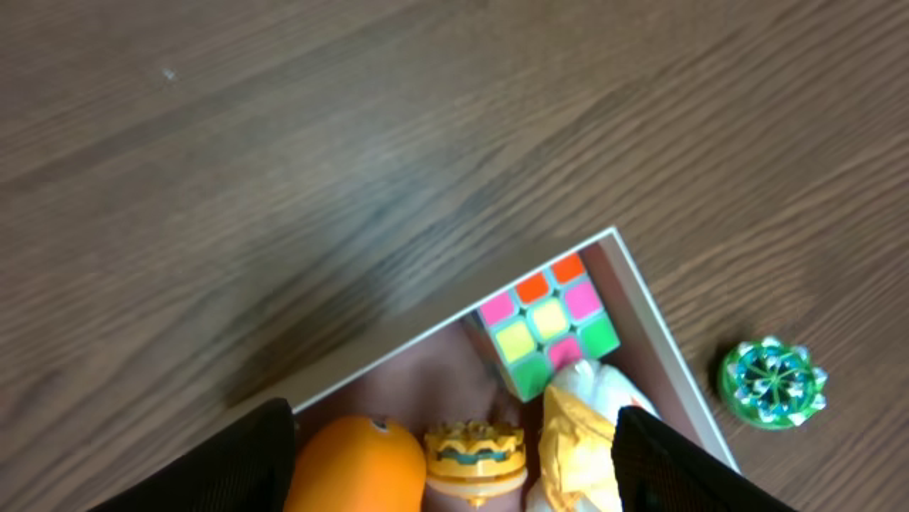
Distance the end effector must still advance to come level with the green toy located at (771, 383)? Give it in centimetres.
around 13.8 cm
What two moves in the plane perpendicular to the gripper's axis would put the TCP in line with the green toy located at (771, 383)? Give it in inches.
7.3 in right and 4.4 in down
